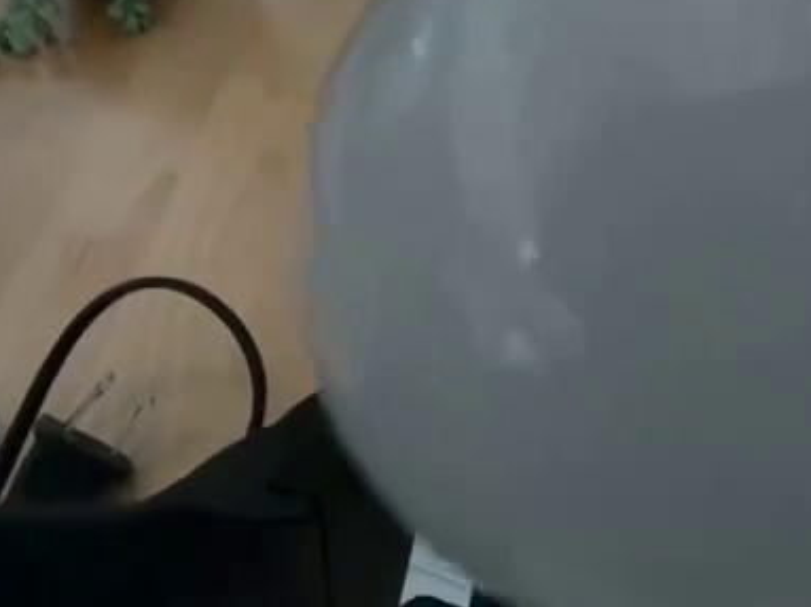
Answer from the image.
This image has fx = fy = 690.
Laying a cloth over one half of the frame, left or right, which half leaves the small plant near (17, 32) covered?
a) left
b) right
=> a)
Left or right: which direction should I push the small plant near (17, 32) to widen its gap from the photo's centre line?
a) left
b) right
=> a)
